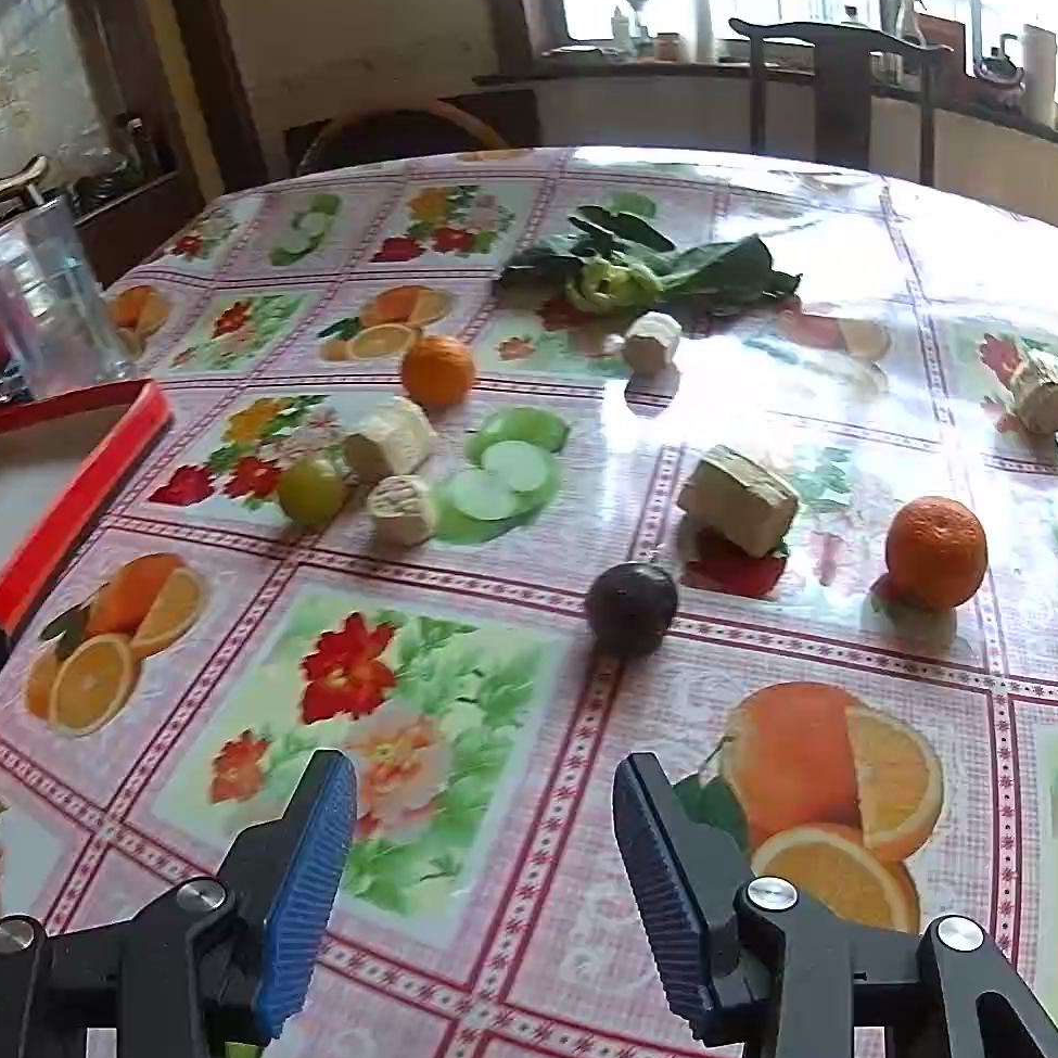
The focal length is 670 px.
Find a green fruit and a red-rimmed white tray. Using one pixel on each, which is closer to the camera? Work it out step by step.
Green fruit: pixel (309, 492), depth ~ 24.4 cm
Red-rimmed white tray: pixel (20, 487), depth ~ 33.3 cm
Comparison: 24.4 < 33.3
Closer: green fruit
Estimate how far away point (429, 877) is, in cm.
15.4
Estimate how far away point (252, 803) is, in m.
0.17
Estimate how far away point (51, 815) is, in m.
0.18
